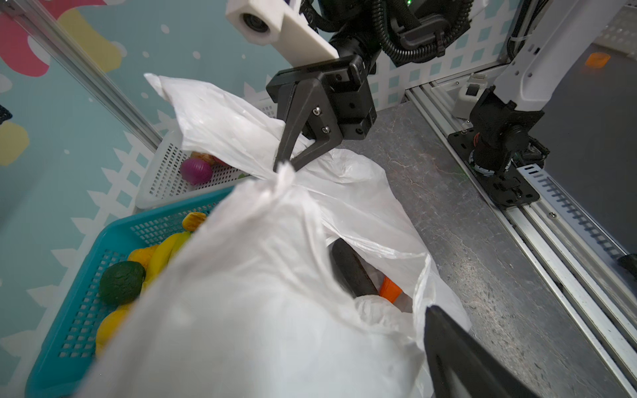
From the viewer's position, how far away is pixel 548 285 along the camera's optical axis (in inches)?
13.20

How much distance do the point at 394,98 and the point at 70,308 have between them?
832mm

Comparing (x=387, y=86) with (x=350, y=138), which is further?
(x=387, y=86)

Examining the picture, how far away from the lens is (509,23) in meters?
0.577

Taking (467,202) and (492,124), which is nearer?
(492,124)

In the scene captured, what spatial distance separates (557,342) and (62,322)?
723mm

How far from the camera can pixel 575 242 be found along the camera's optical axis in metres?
0.356

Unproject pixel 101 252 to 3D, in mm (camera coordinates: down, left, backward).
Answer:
(108, 423, -425)

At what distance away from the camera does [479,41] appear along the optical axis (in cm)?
59.7

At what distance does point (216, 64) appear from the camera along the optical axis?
52.4cm

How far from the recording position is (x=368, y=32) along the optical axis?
235 mm

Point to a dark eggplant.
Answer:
(352,272)

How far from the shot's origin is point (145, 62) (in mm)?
498

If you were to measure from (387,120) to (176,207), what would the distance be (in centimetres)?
53.8

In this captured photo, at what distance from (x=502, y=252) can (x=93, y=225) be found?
757 millimetres

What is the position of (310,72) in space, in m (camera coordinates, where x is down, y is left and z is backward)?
(-0.106, 0.012, -0.211)

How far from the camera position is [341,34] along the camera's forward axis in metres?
0.236

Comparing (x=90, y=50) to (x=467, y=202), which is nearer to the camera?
(x=467, y=202)
